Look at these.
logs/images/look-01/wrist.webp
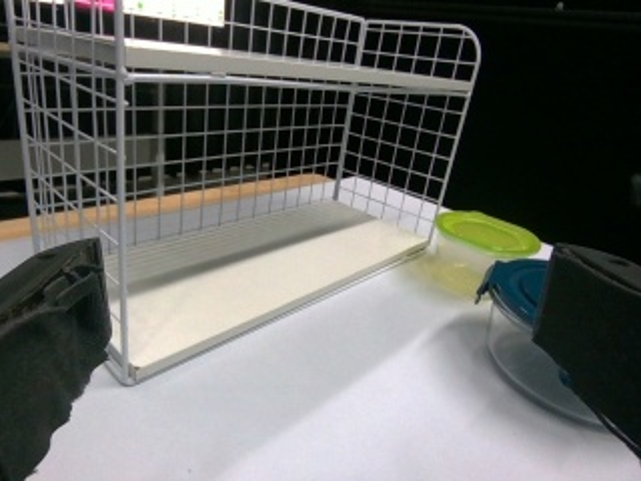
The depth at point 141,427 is 24 cm.
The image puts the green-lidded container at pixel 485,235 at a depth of 46 cm.
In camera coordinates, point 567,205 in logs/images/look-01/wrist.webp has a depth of 121 cm.
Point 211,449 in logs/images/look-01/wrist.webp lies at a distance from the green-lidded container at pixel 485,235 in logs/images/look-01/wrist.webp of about 34 cm.
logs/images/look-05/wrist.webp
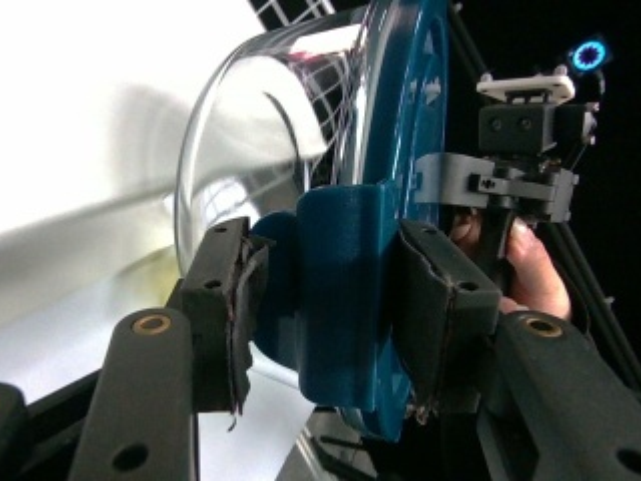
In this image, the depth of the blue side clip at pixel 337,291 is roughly 10 cm.
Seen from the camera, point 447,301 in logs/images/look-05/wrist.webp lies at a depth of 7 cm.
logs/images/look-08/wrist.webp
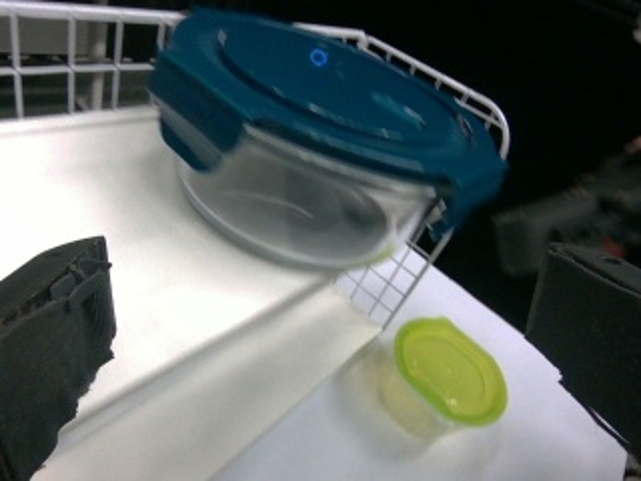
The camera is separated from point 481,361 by 40 cm.
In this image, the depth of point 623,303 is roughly 7 cm.
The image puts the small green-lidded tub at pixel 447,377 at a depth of 37 cm.
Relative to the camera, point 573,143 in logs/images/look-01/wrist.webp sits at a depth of 118 cm.
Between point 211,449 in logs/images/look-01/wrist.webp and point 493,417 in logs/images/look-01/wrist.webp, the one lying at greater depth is point 493,417 in logs/images/look-01/wrist.webp.
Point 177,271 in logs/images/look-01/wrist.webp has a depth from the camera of 38 cm.
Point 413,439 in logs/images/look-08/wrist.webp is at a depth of 39 cm.
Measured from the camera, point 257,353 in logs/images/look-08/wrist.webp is 38 cm away.
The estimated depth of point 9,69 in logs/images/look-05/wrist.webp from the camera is 35 cm.
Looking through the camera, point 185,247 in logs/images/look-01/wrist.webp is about 42 cm away.
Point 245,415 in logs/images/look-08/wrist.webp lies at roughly 33 cm from the camera.
